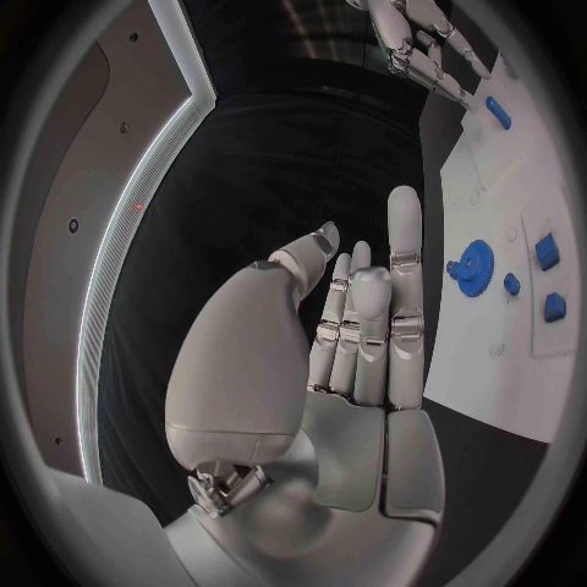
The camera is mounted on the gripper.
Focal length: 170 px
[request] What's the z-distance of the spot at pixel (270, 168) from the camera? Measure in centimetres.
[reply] Estimated at 72 cm.
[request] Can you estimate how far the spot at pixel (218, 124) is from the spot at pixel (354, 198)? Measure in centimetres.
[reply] Best guess: 110 cm.
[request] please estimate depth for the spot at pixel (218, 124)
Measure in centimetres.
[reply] 91 cm or so.
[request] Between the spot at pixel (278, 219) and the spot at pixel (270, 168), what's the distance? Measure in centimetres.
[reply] Looks like 26 cm.
